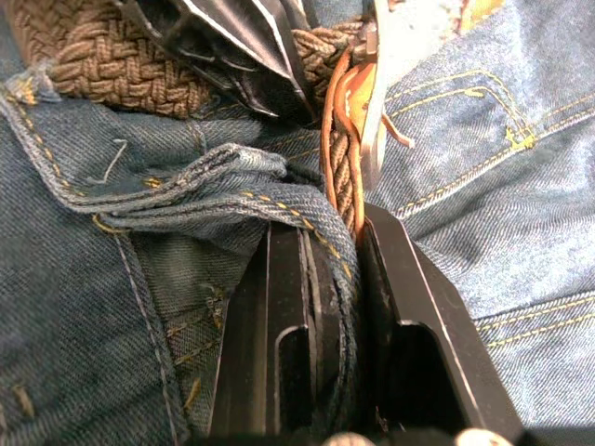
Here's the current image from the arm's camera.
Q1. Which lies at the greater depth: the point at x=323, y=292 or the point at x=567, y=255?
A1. The point at x=567, y=255.

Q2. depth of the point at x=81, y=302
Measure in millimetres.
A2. ~89 mm.

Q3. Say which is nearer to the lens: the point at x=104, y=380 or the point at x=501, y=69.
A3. The point at x=104, y=380.

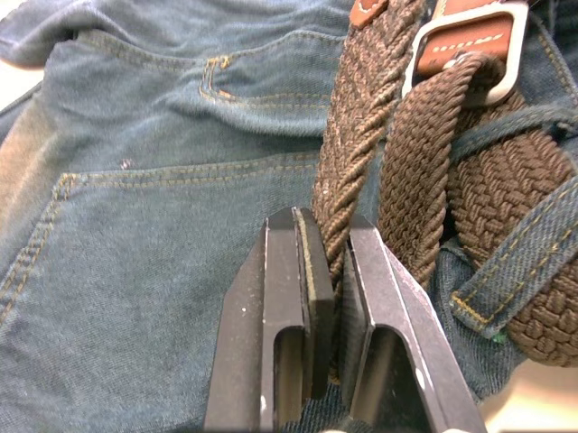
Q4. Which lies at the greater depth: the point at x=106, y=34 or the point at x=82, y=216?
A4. The point at x=106, y=34.

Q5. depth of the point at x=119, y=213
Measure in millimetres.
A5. ~188 mm.

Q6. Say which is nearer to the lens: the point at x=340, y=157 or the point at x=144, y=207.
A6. The point at x=340, y=157.

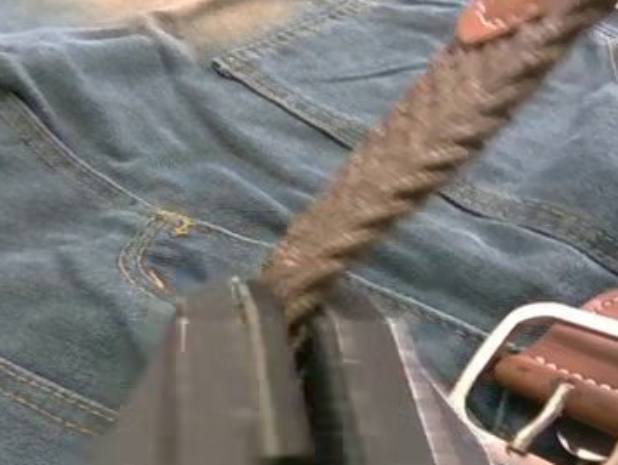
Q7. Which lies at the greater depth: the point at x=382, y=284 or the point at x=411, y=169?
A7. The point at x=382, y=284.

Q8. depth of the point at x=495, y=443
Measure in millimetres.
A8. ~163 mm.

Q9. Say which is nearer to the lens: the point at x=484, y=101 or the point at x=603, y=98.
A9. The point at x=484, y=101.

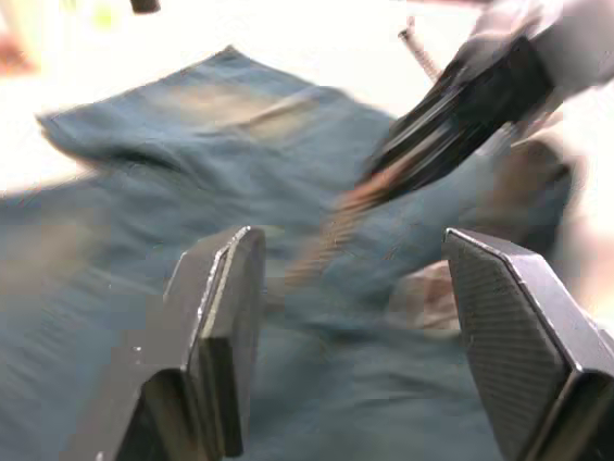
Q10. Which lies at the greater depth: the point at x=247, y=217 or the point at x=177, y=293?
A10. The point at x=247, y=217.

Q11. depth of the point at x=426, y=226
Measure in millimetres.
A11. ~302 mm.

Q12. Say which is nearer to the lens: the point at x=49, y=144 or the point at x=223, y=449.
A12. The point at x=223, y=449.

